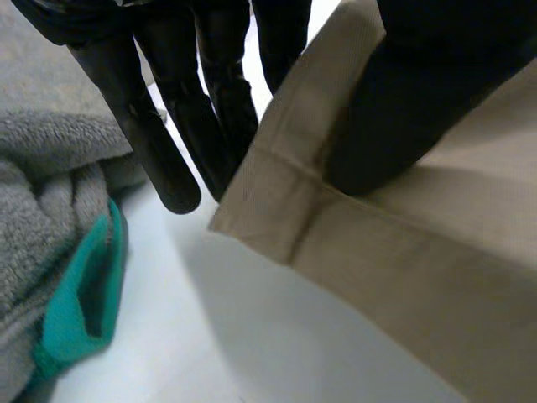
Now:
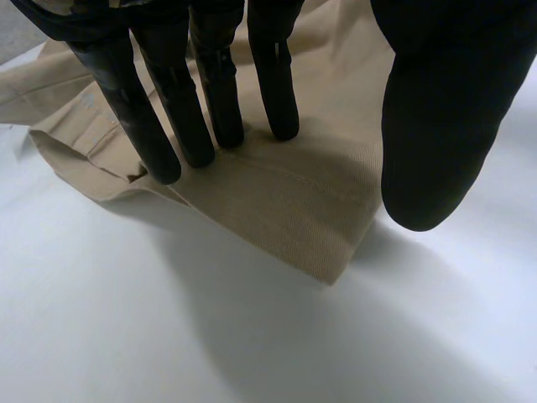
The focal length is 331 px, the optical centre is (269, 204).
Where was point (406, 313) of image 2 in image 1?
out of view
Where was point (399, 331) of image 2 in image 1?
out of view
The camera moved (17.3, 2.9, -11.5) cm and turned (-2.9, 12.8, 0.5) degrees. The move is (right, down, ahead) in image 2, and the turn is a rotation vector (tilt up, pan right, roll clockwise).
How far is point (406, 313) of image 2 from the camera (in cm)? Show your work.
Same point in image 1: out of view, so can't triangulate
Depth: about 18.0 cm
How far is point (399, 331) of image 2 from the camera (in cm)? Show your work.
Same point in image 1: out of view, so can't triangulate
Depth: about 17.5 cm
